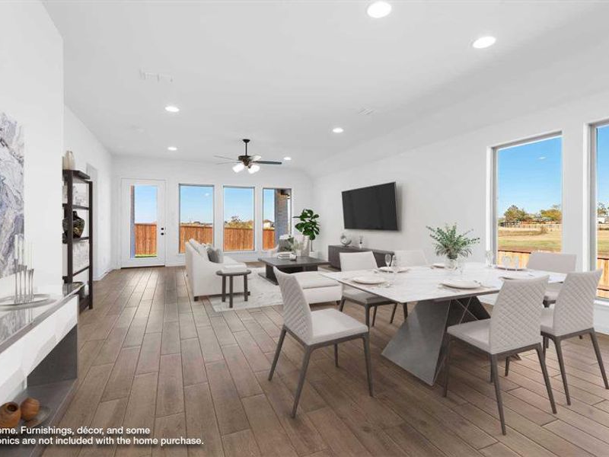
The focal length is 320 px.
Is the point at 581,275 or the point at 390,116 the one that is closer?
the point at 581,275

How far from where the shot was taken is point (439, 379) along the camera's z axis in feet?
7.44

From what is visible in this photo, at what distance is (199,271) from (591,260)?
4747mm

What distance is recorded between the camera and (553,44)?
2.70 metres

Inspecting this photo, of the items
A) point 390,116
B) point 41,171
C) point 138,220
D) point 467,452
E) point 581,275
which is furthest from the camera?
point 138,220

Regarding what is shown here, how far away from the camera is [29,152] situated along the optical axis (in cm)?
220

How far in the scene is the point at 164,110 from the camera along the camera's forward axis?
454cm

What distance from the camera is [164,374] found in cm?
241

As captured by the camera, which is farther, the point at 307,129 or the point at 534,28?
the point at 307,129

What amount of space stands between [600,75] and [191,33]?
3.73 metres

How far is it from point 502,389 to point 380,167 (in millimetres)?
4939

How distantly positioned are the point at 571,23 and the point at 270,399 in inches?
141

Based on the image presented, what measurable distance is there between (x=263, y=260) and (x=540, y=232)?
4132 millimetres

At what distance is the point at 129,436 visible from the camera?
1736 millimetres

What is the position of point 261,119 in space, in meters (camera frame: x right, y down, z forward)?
(-0.65, -1.68, 4.90)

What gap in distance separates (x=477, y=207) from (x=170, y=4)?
4.21 m

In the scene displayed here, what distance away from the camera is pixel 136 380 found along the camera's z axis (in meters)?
2.32

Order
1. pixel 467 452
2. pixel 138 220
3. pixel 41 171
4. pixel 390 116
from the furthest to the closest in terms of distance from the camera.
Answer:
pixel 138 220, pixel 390 116, pixel 41 171, pixel 467 452

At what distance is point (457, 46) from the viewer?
2785mm

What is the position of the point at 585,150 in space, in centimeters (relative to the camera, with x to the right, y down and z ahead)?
(298, -83, 327)

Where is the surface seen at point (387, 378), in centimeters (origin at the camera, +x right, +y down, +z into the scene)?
(61, 109, 230)

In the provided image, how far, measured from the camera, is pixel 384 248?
6.47 m

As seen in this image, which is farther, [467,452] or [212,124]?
[212,124]
